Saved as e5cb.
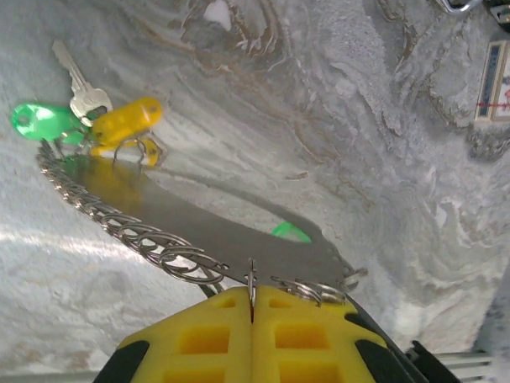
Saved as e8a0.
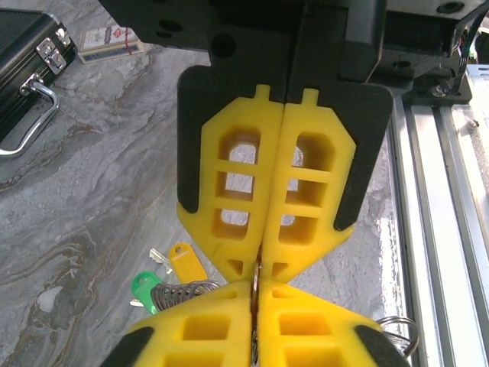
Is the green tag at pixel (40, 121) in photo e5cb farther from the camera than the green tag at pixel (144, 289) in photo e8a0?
nope

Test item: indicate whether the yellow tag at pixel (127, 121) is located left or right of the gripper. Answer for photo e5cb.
left

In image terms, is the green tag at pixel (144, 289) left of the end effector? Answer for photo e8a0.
yep

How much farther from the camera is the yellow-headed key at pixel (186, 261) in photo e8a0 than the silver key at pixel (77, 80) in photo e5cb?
4.8 cm

